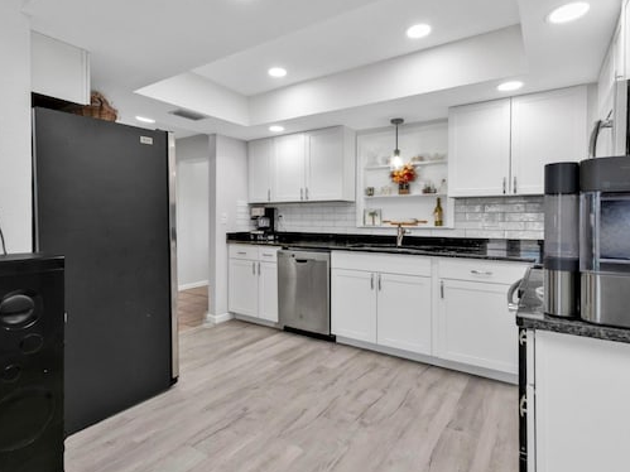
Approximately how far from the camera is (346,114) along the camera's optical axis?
341cm

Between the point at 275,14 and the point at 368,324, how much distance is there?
2.56m

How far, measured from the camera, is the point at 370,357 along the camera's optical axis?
3223 mm

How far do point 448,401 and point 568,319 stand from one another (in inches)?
69.1

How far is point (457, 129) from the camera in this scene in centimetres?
319

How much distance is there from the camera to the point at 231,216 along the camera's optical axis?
4431mm

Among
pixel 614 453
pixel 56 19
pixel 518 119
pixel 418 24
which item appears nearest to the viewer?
pixel 614 453

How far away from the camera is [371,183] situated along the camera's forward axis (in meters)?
4.05

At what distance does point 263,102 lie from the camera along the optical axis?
376 cm

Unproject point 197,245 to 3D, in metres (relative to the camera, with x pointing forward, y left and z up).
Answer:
(6.24, 2.04, -0.16)

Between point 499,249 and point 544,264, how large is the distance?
239 centimetres

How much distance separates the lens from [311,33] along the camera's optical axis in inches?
100

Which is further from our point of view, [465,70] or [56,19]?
[465,70]

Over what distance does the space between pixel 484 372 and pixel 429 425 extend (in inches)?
36.3

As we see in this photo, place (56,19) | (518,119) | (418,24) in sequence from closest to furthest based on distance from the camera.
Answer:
(56,19) < (418,24) < (518,119)

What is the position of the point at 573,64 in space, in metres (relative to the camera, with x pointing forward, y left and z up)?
(2.36, -1.68, 1.12)

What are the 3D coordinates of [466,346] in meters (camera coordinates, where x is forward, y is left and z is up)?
(2.86, -1.17, -0.85)

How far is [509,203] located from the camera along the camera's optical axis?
3235 mm

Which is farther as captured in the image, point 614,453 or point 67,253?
point 67,253

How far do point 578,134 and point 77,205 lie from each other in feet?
11.3

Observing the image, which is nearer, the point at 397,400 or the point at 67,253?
the point at 67,253

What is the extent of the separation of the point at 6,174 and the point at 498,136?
3327 mm

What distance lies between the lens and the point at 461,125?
317 centimetres
